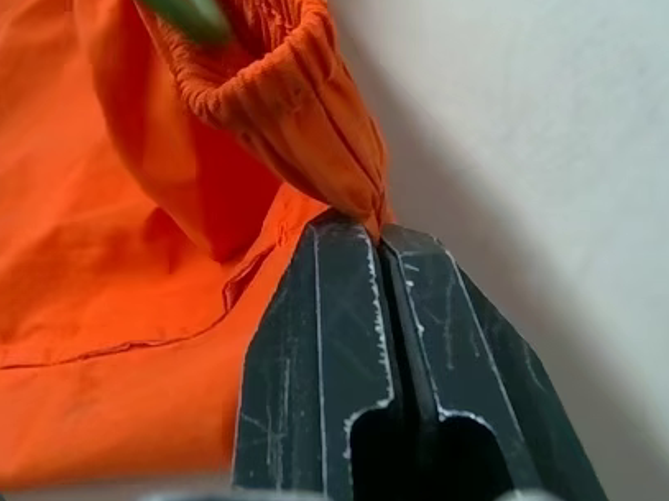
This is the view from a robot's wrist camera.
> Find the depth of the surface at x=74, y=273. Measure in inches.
Approx. 7.6 inches.
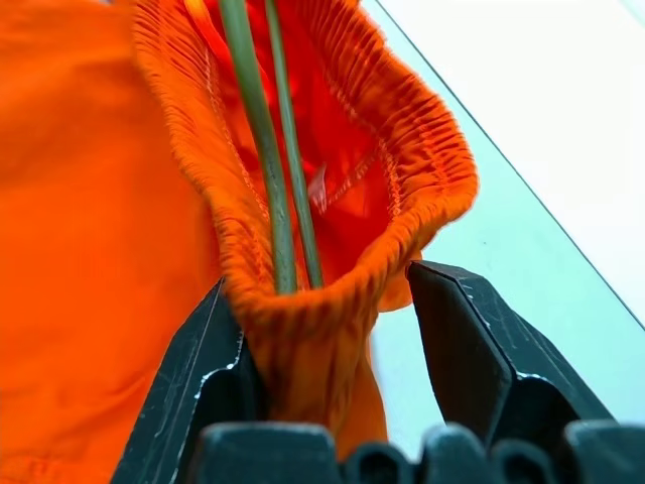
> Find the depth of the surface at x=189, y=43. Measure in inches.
Approx. 4.3 inches.
